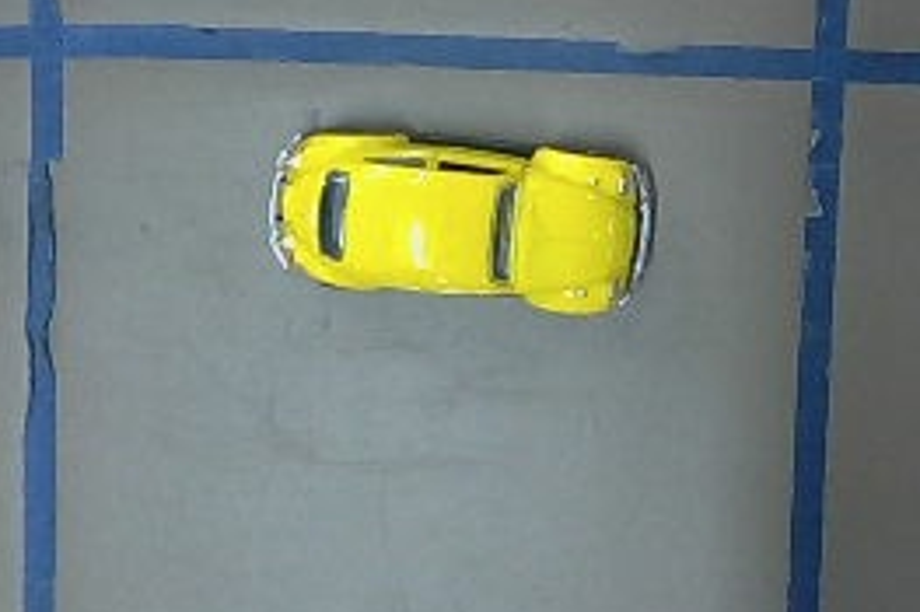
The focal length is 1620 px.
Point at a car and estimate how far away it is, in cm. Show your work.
Location: (470, 225)
Edges: (271, 202), (647, 240)
Size in pixels = √((647 − 271)² + (240 − 202)²) = 378 px
True size ≈ 11.2 cm
Depth = focal length × true size ÷ size in pixels = 1620 × 11.2 ÷ 378 = 48.0 cm
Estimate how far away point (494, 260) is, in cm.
46.6
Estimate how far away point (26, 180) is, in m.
0.505
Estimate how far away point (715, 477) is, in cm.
50.4
